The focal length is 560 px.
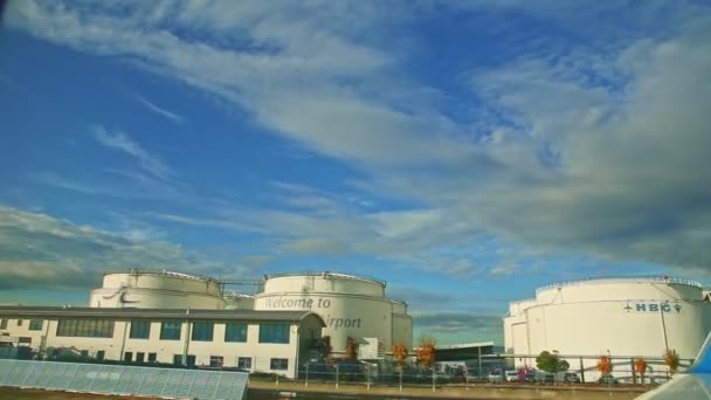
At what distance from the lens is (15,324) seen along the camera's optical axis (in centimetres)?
5672

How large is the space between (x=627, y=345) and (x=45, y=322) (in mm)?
60824

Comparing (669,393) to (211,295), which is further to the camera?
(211,295)

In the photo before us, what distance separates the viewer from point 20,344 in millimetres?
54562

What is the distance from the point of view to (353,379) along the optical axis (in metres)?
42.0

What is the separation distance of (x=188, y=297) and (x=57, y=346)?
21.3 meters

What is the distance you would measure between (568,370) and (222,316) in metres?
38.7

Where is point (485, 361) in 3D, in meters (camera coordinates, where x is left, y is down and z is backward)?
(-17.67, 21.95, -76.06)

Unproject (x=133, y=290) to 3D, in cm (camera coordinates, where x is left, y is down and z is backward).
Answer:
(2873, 1175, -7275)

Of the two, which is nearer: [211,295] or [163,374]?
[163,374]

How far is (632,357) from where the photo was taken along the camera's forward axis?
55812mm

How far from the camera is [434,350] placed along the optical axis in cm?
6569

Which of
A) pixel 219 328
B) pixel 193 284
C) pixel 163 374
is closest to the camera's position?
pixel 163 374

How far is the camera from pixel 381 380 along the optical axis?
138 feet

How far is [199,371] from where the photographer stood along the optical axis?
92.1 ft

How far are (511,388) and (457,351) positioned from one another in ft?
132

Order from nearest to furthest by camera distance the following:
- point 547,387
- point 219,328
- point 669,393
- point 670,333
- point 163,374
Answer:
1. point 669,393
2. point 163,374
3. point 547,387
4. point 219,328
5. point 670,333

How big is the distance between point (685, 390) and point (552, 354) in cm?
6318

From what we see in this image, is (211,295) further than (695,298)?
Yes

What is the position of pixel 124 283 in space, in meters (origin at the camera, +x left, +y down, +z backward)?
(30.40, 11.01, -73.88)

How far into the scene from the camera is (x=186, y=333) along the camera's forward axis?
50031mm

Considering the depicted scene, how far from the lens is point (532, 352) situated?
7244cm

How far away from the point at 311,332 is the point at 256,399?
73.6 ft
